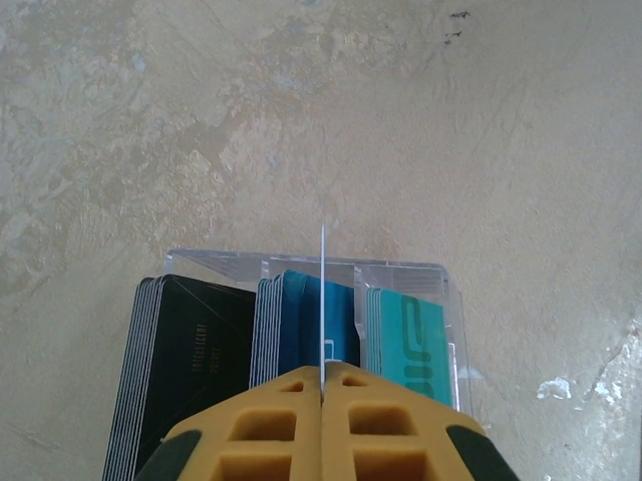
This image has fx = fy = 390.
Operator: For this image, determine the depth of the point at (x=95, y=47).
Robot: about 258 millimeters
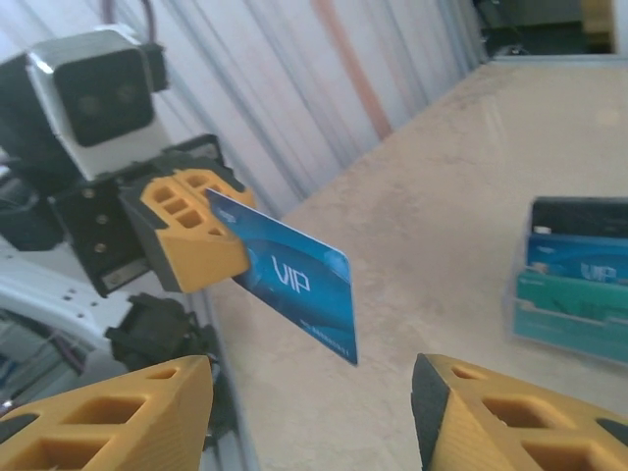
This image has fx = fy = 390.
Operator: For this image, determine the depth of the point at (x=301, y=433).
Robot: about 400 millimeters
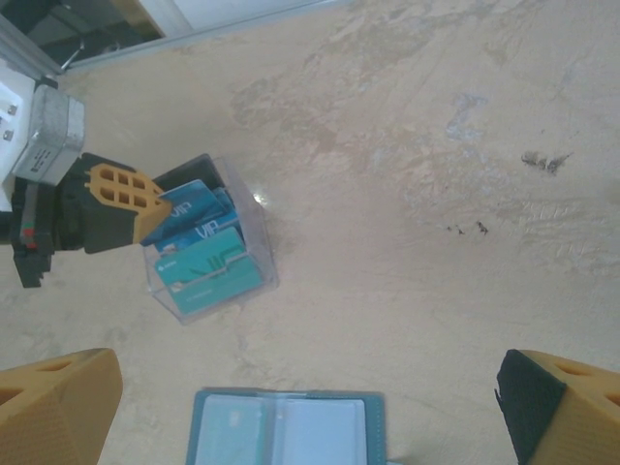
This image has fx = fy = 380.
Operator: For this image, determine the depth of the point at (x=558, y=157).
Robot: about 304 millimeters
